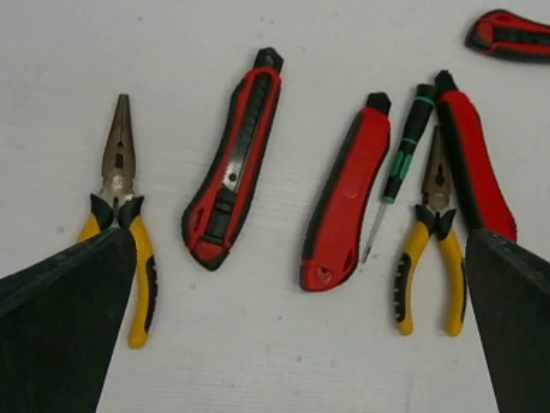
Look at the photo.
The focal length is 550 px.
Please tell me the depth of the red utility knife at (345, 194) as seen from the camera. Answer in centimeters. approx. 38.5 cm
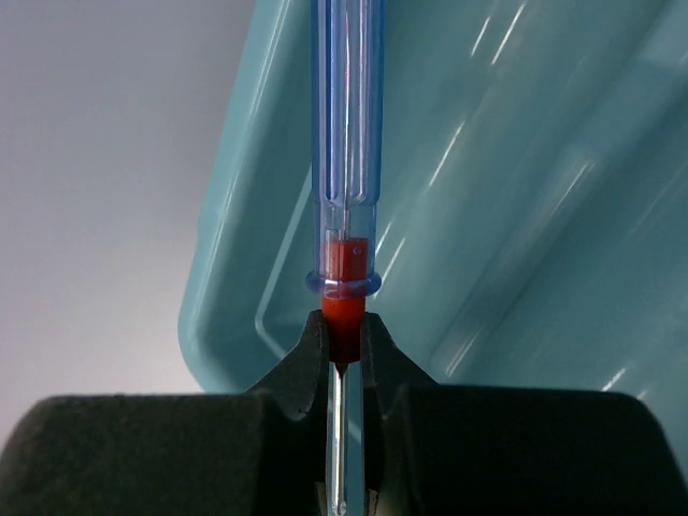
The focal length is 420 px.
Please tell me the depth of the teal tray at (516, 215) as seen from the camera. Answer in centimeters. approx. 18.6 cm
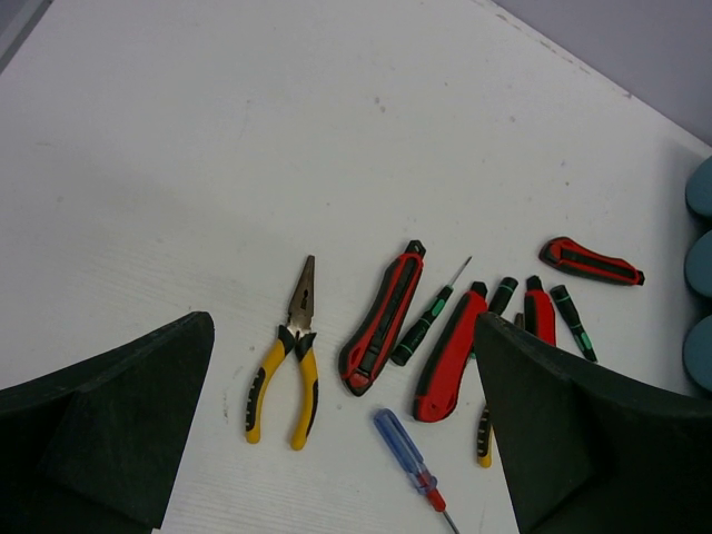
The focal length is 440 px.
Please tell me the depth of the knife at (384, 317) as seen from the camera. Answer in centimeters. approx. 39.2 cm
